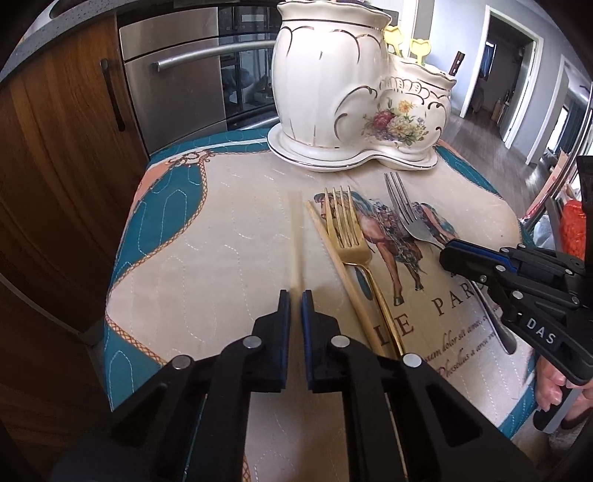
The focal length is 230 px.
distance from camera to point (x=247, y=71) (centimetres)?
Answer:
approximately 131.0 cm
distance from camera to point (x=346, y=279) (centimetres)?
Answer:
approximately 14.0 cm
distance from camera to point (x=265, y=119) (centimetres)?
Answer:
approximately 53.4 cm
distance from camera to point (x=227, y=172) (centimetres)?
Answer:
approximately 19.5 cm
